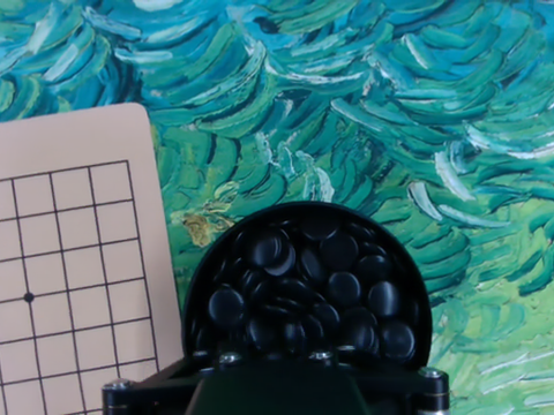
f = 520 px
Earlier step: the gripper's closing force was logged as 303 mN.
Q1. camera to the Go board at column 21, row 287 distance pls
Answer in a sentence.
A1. In camera coordinates, the Go board at column 21, row 287 has a depth of 0.311 metres.

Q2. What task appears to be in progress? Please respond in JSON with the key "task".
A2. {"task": "The gripper appears to be positioned to pick up a black game piece, possibly to place it on the grid board."}

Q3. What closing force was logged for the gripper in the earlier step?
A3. It was 303 mN.

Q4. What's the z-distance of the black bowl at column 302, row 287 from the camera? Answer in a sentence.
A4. The camera sees the black bowl at column 302, row 287 at a depth of 0.281 metres.

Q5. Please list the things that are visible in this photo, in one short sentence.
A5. The photo shows a pale board with a black grid, a black bowl of round black pieces, a painterly blue-green surface, and part of a black gripper.

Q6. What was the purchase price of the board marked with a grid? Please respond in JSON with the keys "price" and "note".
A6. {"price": null, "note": "The price cannot be determined from the photo."}

